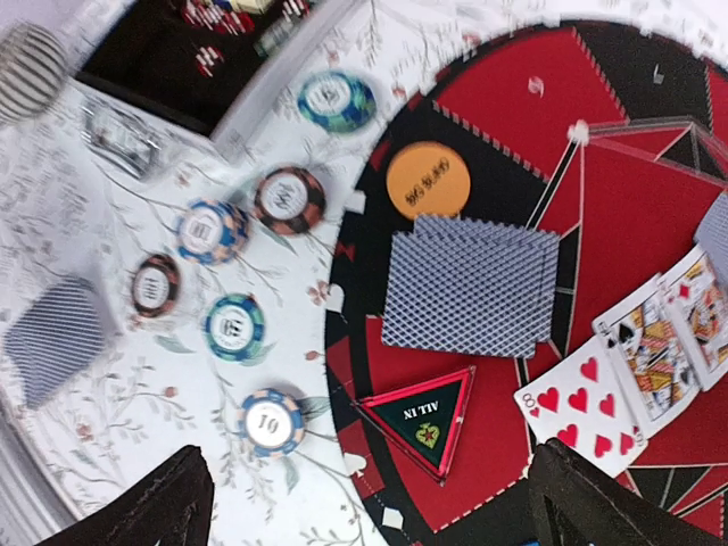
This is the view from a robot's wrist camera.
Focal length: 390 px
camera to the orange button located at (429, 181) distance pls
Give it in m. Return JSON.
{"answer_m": 0.218}
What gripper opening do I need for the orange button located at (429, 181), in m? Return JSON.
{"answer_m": 0.050}
